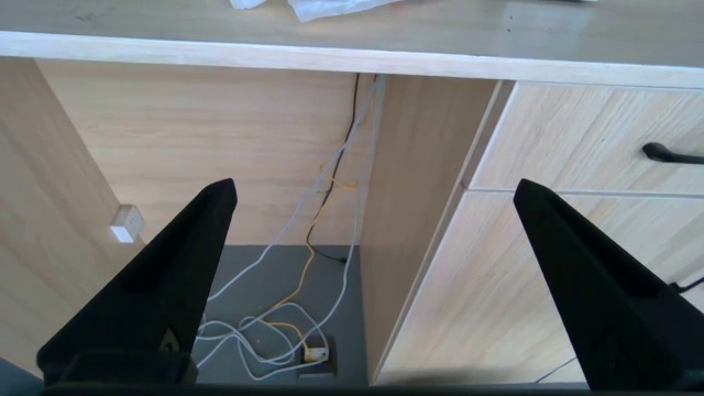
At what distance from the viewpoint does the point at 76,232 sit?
2.986ft

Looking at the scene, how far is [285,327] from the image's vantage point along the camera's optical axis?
3.637 feet

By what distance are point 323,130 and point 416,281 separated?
49.7cm

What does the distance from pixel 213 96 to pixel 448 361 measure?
0.791m

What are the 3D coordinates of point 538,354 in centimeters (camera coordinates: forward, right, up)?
(80.9, 39.7, -31.2)

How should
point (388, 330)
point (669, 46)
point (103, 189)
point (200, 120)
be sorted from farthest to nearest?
1. point (103, 189)
2. point (200, 120)
3. point (388, 330)
4. point (669, 46)

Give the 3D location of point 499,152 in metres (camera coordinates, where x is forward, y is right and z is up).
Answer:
(0.359, 0.140, 0.056)

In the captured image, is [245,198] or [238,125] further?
[245,198]

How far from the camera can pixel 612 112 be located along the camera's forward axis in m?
0.329

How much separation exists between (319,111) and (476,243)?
1.807 feet

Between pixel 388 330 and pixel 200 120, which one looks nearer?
pixel 388 330

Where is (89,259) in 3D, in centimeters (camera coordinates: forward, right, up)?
(96.1, -68.9, -12.6)

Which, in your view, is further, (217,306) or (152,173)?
(217,306)

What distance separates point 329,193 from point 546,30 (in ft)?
2.661

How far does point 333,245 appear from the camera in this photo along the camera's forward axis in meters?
1.284

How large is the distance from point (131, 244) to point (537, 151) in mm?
1190

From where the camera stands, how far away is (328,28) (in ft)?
0.959

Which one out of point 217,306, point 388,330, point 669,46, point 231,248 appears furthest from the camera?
point 231,248

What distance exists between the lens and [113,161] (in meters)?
0.979

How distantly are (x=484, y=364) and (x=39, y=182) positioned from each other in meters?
1.053

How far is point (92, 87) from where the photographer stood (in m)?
0.820

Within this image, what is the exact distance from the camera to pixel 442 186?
1.511ft

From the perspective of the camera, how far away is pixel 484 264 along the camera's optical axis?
51.8cm
